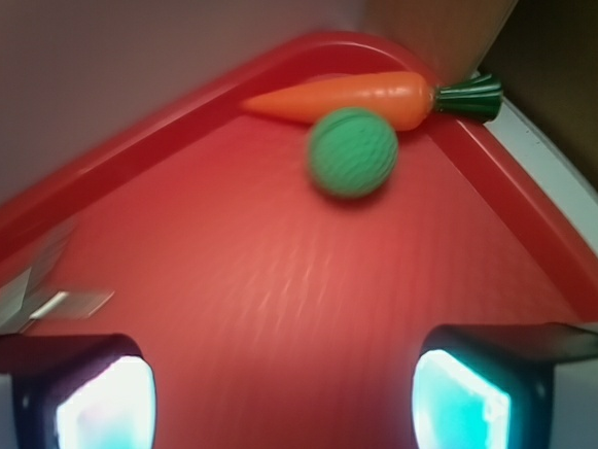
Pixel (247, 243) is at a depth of 16.5 centimeters.
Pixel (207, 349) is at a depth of 14.9 centimeters.
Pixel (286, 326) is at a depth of 15.4 centimeters.
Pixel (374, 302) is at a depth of 15.8 centimeters.
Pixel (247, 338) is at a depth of 15.2 centimeters.
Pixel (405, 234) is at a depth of 16.8 centimeters.
